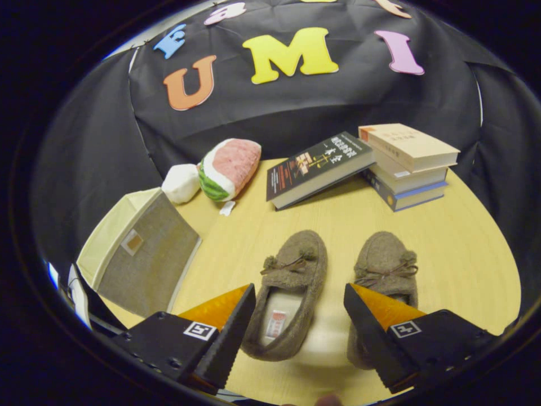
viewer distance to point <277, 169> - 506mm
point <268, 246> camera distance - 341mm
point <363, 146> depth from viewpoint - 344mm
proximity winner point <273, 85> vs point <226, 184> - point <226, 184>
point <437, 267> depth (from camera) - 175mm
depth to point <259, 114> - 659mm
